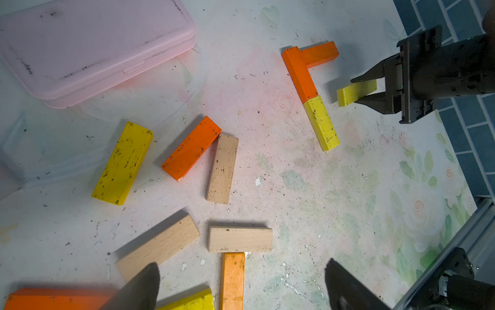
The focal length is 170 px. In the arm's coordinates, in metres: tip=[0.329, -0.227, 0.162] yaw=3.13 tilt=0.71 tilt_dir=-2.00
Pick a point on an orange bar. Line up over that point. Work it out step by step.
Orange bar: pixel (317, 55)
Spot straight below the gripper: (205, 225)
Gap right in the image: about 0.188 m
Gap up in the image: about 0.269 m
Image right, in the arm's axes = (cos(yaw), sin(yaw)) = (cos(3.13), sin(3.13)) = (-1.000, 0.012)
Image up, in the arm's axes = (-sin(yaw), cos(yaw)) = (-0.012, -1.000)
Move = gap right * image right + gap up * image up = 0.188 * (-1.000, 0.012) + 0.269 * (-0.012, -1.000) = (-0.191, -0.267) m
New position = tip + move = (0.329, -0.227) + (-0.191, -0.267) = (0.138, -0.494) m
Distance to move = sqrt((-0.191)^2 + (-0.267)^2) = 0.328 m
Already lined up (within 0.02 m)? 0.328 >= 0.02, so no
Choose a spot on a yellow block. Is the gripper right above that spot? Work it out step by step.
Yellow block: pixel (112, 188)
Spot straight below the gripper: (205, 225)
Gap right in the image: about -0.106 m
Gap up in the image: about 0.044 m
Image right, in the arm's axes = (cos(yaw), sin(yaw)) = (cos(3.13), sin(3.13)) = (-1.000, 0.012)
Image up, in the arm's axes = (-sin(yaw), cos(yaw)) = (-0.012, -1.000)
Move = gap right * image right + gap up * image up = -0.106 * (-1.000, 0.012) + 0.044 * (-0.012, -1.000) = (0.105, -0.045) m
New position = tip + move = (0.329, -0.227) + (0.105, -0.045) = (0.434, -0.272) m
Distance to move = sqrt(0.105^2 + (-0.045)^2) = 0.114 m
Lined up (within 0.02 m)? 0.114 >= 0.02, so no
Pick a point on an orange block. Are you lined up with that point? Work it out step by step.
Orange block: pixel (200, 139)
Spot straight below the gripper: (205, 225)
Gap right in the image: about -0.013 m
Gap up in the image: about 0.105 m
Image right, in the arm's axes = (cos(yaw), sin(yaw)) = (cos(3.13), sin(3.13)) = (-1.000, 0.012)
Image up, in the arm's axes = (-sin(yaw), cos(yaw)) = (-0.012, -1.000)
Move = gap right * image right + gap up * image up = -0.013 * (-1.000, 0.012) + 0.105 * (-0.012, -1.000) = (0.012, -0.105) m
New position = tip + move = (0.329, -0.227) + (0.012, -0.105) = (0.341, -0.332) m
Distance to move = sqrt(0.012^2 + (-0.105)^2) = 0.106 m
Lined up (within 0.02 m)? 0.106 >= 0.02, so no
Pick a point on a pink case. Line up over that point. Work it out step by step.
Pink case: pixel (74, 46)
Spot straight below the gripper: (205, 225)
Gap right in the image: about -0.147 m
Gap up in the image: about 0.183 m
Image right, in the arm's axes = (cos(yaw), sin(yaw)) = (cos(3.13), sin(3.13)) = (-1.000, 0.012)
Image up, in the arm's axes = (-sin(yaw), cos(yaw)) = (-0.012, -1.000)
Move = gap right * image right + gap up * image up = -0.147 * (-1.000, 0.012) + 0.183 * (-0.012, -1.000) = (0.145, -0.185) m
New position = tip + move = (0.329, -0.227) + (0.145, -0.185) = (0.474, -0.412) m
Distance to move = sqrt(0.145^2 + (-0.185)^2) = 0.235 m
Already lined up (within 0.02 m)? 0.235 >= 0.02, so no
